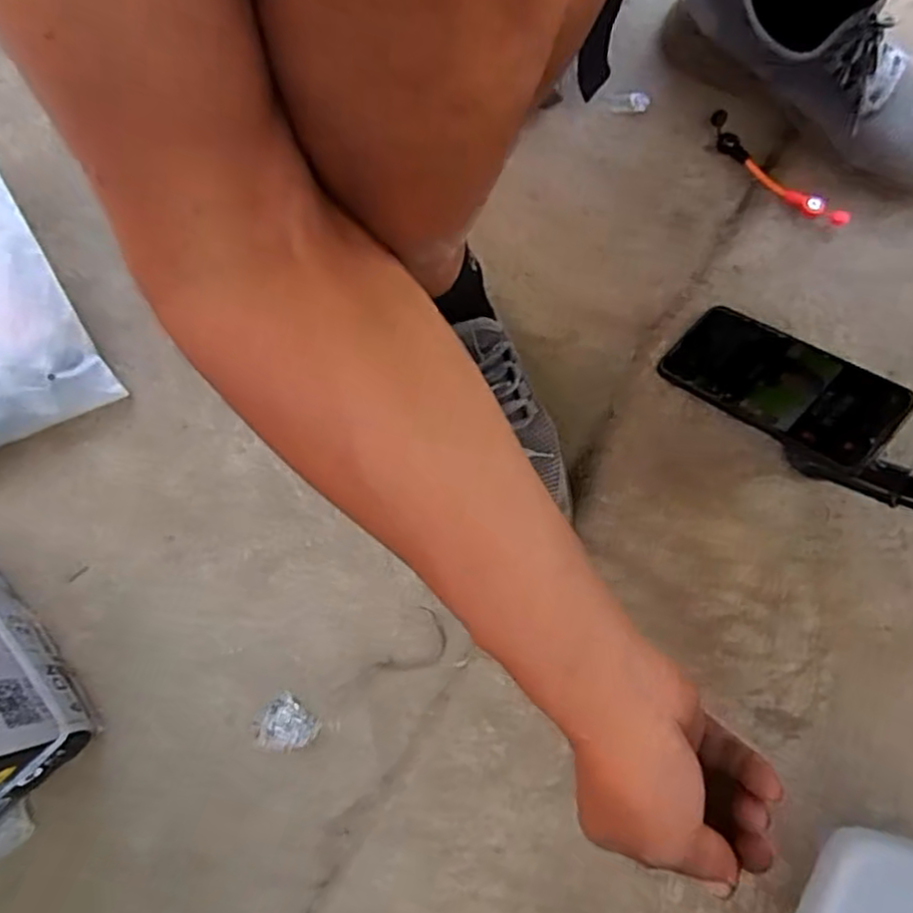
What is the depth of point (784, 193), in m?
0.578
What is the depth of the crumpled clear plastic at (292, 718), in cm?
49.3
